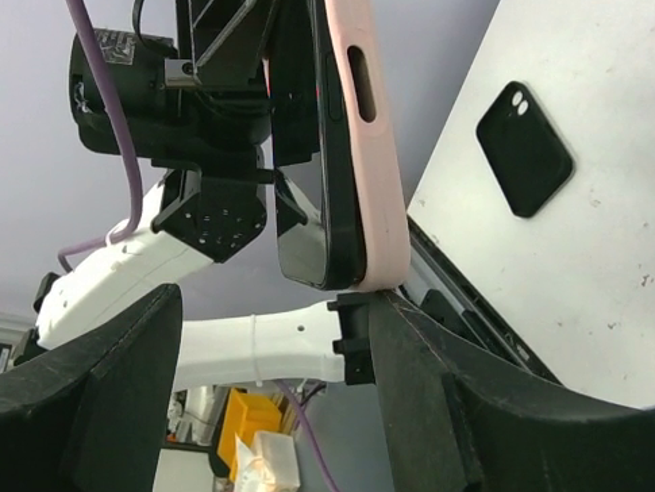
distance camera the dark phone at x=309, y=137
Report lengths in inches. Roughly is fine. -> about 6 in
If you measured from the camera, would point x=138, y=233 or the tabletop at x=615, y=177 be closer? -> point x=138, y=233
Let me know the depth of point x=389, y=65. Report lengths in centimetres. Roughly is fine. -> about 71 cm
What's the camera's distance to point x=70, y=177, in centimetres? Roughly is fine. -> about 66 cm
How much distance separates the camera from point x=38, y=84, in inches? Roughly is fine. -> about 23 in
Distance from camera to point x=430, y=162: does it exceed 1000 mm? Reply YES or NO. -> NO
